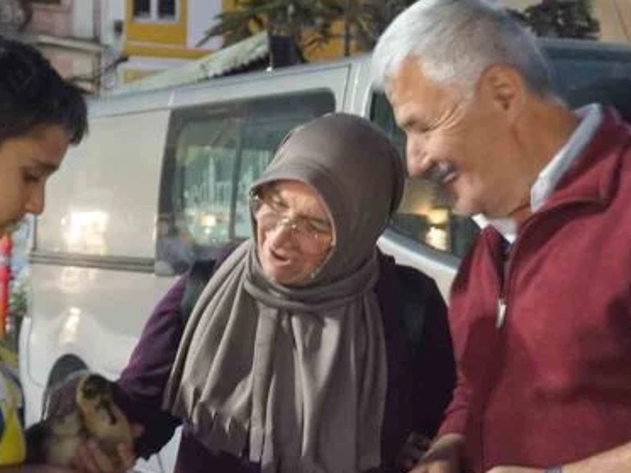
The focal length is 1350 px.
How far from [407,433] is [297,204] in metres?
0.45

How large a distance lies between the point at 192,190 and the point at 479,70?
12.9 ft

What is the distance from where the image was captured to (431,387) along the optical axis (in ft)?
7.89

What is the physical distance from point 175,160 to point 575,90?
2.26m

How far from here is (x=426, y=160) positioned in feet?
6.79

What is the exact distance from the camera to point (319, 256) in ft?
7.58

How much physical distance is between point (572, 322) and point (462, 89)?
40cm

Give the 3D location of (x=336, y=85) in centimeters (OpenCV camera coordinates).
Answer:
(8, -54, 490)

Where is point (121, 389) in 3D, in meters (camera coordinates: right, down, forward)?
(-0.36, 0.28, 2.47)

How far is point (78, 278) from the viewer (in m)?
6.56

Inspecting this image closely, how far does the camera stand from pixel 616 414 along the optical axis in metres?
1.83

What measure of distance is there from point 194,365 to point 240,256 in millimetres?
214

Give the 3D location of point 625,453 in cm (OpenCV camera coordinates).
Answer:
(40, 28, 173)

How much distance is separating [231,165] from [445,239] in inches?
59.0

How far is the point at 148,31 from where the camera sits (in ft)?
85.0

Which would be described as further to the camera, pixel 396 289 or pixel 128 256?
pixel 128 256

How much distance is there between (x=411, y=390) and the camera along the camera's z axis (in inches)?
93.8

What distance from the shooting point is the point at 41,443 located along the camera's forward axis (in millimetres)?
2251

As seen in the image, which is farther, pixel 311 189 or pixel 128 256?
pixel 128 256

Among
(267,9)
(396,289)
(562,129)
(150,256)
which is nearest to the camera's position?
(562,129)

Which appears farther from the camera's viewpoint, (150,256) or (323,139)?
(150,256)

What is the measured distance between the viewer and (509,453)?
1.94 meters

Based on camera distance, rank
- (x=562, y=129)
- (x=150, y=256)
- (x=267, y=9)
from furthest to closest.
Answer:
(x=267, y=9), (x=150, y=256), (x=562, y=129)
